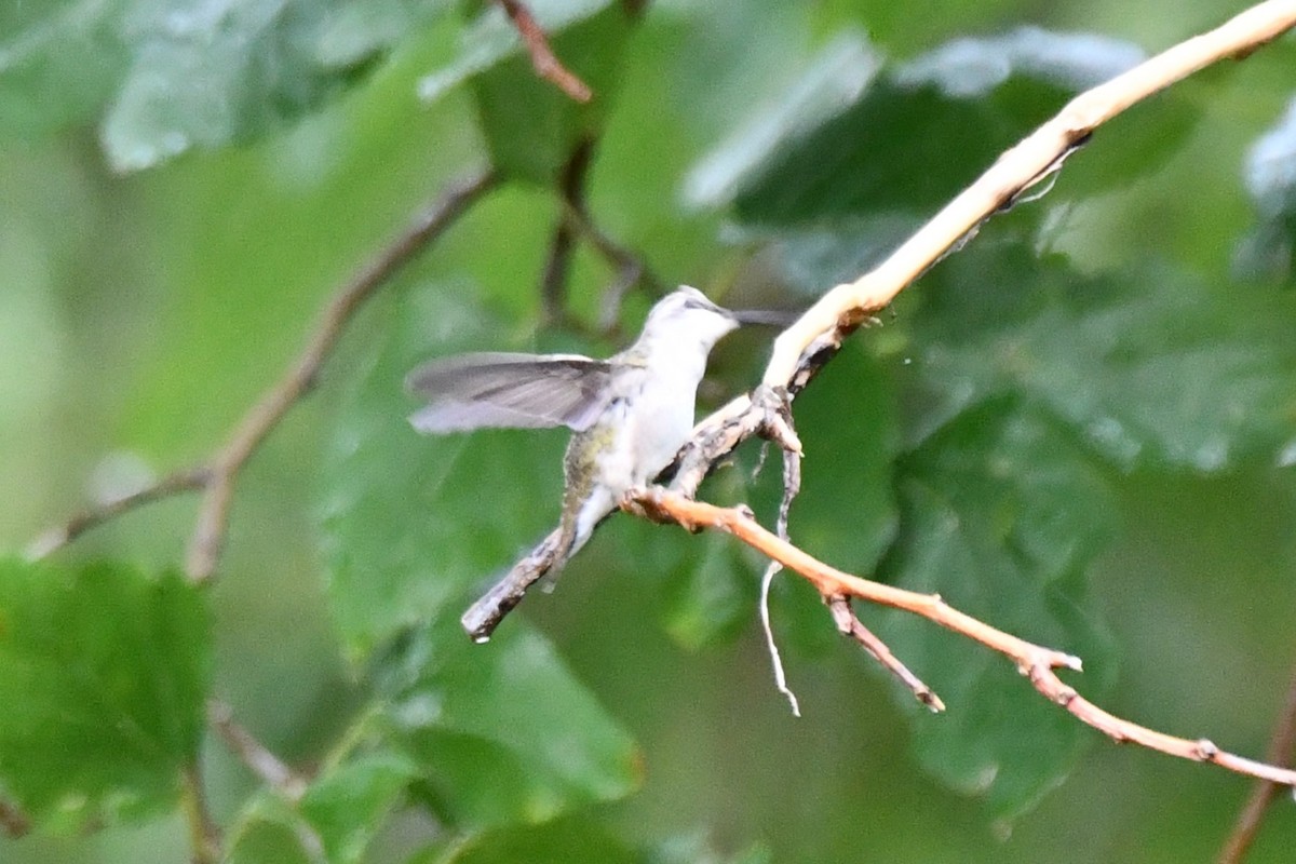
Question: depth from camera for the hummingbird
(A) 0.260 meters (B) 0.413 meters
Answer: B

